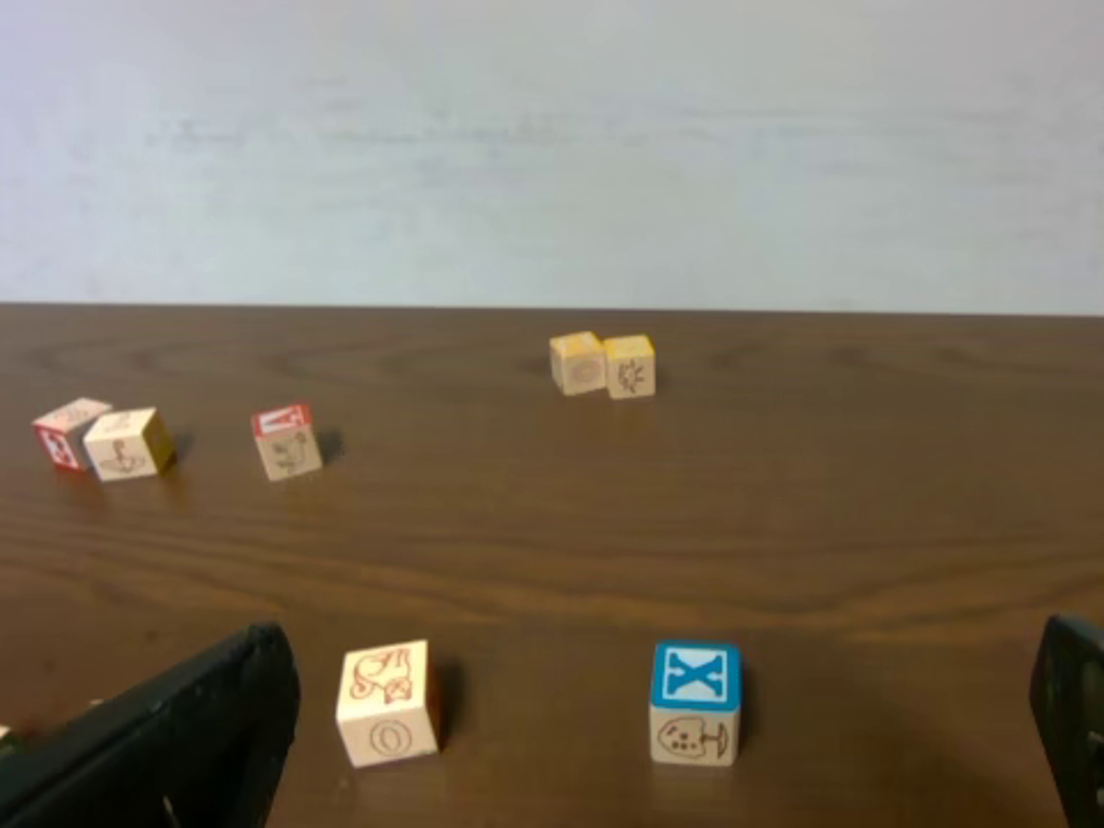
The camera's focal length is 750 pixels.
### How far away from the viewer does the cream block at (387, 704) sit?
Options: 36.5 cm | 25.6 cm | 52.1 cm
25.6 cm

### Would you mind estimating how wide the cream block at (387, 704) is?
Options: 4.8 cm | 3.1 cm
3.1 cm

